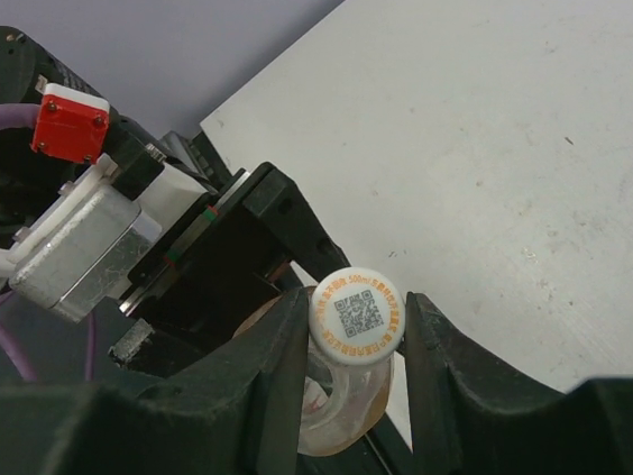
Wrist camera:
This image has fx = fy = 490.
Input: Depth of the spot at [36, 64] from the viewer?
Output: 0.205 metres
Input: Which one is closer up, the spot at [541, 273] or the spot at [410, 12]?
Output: The spot at [541, 273]
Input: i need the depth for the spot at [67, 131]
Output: 0.157 metres
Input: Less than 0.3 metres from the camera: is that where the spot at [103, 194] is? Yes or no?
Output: Yes
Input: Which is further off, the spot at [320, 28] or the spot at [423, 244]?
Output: The spot at [320, 28]
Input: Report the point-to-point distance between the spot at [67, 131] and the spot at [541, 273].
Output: 0.465 metres
